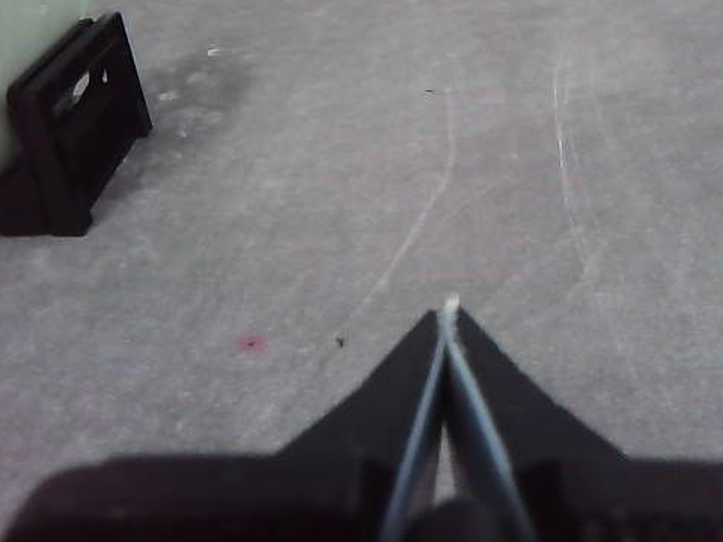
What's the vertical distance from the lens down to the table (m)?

about 0.213 meters

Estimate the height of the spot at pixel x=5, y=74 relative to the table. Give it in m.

about 0.084 meters

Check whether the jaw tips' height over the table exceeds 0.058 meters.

yes

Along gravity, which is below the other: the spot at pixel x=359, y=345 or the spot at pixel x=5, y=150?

the spot at pixel x=359, y=345

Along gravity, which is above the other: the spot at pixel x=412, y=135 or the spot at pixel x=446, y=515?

the spot at pixel x=446, y=515

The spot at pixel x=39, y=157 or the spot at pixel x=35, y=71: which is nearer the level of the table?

the spot at pixel x=39, y=157

